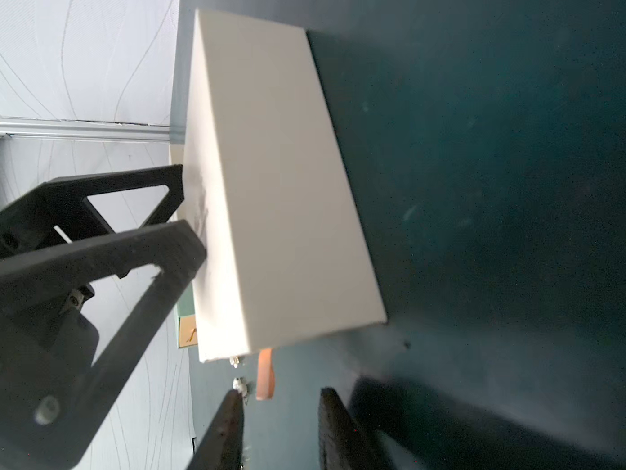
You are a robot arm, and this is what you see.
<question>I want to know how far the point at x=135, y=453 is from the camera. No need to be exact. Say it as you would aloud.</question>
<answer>twenty-eight inches</answer>
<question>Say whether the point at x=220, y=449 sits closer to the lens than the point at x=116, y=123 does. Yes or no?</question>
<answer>yes</answer>
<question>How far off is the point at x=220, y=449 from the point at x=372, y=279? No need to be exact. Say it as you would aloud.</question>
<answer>two inches</answer>
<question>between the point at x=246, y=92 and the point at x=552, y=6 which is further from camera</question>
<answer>the point at x=246, y=92</answer>
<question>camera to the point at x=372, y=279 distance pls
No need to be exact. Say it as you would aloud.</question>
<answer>three inches</answer>
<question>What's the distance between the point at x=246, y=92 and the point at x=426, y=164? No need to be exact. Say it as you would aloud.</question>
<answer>two inches</answer>
